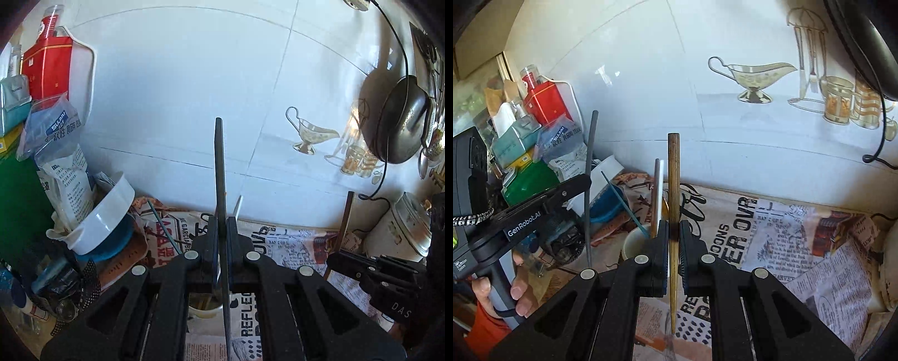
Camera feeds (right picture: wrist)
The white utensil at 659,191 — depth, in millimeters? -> 268 mm
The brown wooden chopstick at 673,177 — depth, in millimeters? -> 123 mm
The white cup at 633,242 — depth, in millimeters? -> 314 mm
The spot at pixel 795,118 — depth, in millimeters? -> 203 mm
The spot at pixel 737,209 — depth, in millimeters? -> 386 mm
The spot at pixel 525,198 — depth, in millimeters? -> 351 mm
